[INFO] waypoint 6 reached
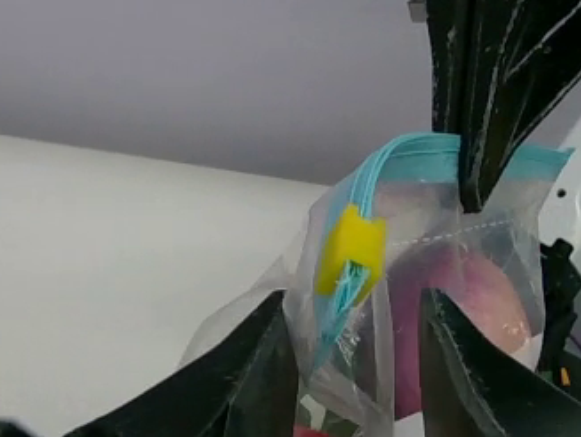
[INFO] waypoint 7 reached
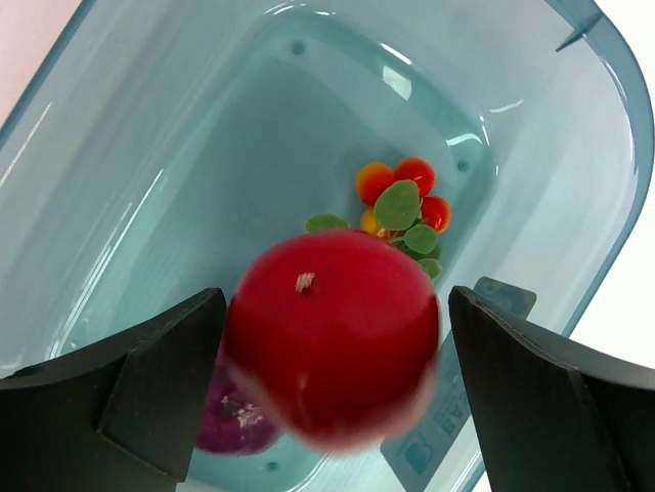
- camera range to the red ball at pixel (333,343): 11.7 centimeters
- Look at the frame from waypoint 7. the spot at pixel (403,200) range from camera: 22.6 centimeters
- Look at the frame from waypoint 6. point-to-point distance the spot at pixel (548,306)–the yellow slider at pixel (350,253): 35.4 centimeters
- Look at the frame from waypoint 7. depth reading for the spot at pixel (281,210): 24.7 centimeters
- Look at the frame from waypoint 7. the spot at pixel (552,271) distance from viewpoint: 27.8 centimeters
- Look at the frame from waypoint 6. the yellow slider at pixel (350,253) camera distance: 14.8 centimeters
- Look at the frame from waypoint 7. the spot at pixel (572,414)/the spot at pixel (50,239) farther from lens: the spot at pixel (50,239)
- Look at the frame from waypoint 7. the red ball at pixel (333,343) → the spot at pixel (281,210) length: 14.3 centimeters
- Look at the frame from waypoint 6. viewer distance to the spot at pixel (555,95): 21.5 centimeters
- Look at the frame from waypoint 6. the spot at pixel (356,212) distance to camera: 15.3 centimeters
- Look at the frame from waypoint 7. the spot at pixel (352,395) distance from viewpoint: 11.7 centimeters
